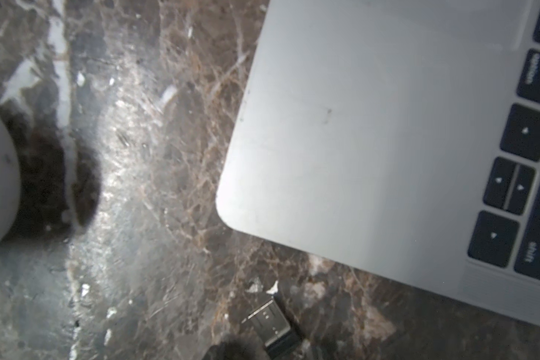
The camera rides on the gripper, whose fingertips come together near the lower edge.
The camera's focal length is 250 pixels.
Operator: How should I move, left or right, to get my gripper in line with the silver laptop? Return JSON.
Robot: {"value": "right"}
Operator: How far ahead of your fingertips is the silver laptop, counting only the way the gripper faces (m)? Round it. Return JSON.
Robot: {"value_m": 0.03}
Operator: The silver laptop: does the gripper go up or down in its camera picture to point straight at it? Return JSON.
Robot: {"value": "up"}
